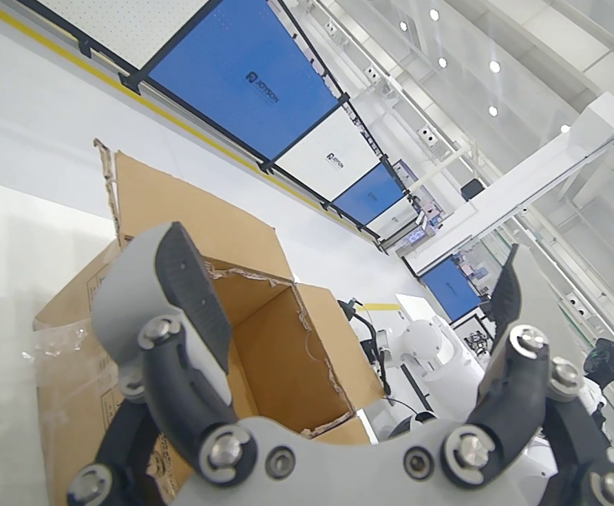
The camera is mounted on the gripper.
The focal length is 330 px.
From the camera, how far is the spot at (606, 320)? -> roughly 214.6 in
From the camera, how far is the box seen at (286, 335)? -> roughly 21.6 in
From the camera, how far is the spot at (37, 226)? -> roughly 18.3 in
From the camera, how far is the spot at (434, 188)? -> roughly 248.8 in
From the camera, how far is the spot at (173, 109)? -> roughly 99.4 in
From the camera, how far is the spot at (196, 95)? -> roughly 98.8 in
